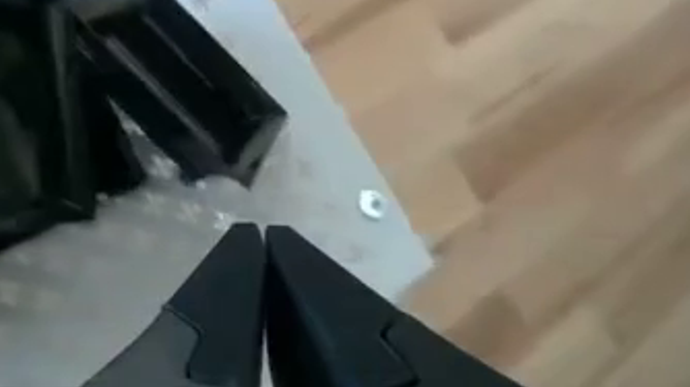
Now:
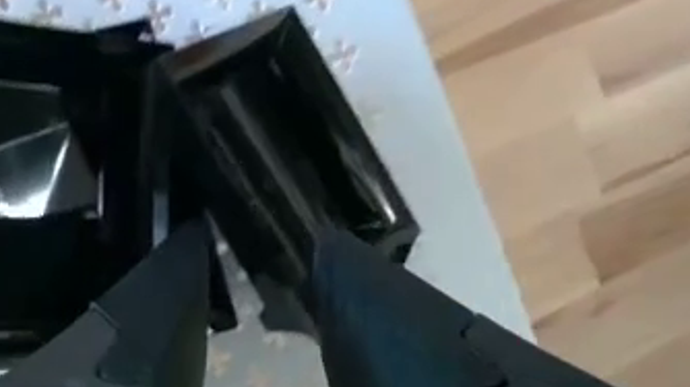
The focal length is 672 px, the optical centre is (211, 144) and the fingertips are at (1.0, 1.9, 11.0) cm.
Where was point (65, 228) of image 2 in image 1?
[25, 126]
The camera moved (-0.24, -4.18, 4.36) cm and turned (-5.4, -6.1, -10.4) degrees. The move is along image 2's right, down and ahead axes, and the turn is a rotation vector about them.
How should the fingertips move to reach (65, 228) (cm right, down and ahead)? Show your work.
Same point in image 1: (25, 126)
Lens distortion: small
Corrected for the turn = (25, 126) rotated by (5.4, 6.1, 10.4) degrees = (110, 37)
Parallax in y = 37 - 228 = -191 px
Pixels from centre = 37 - 144 = -107 px
Depth = (focal length · move down - pixels from centre · move ahead) / parallax = (672 · (-4.18) - (-107) · 4.36) / (-191) = (-2808.96 - (-466.52)) / (-191) = -2342.44 / (-191) = 12.3 cm
Right of the camera = (x - centre x) · depth / focal length = (65 - 211) · 12.3 / 672 = -2.7 cm
Down from the camera = (y - centre y) · depth / focal length = (228 - 144) · 12.3 / 672 = 1.5 cm
Offset = (right, down, depth) - fingertips = (-2.7, 1.5, 12.3) - (1.0, 1.9, 11.0) = (-3.7, -0.4, 1.3) cm
Between the fingers? maybe
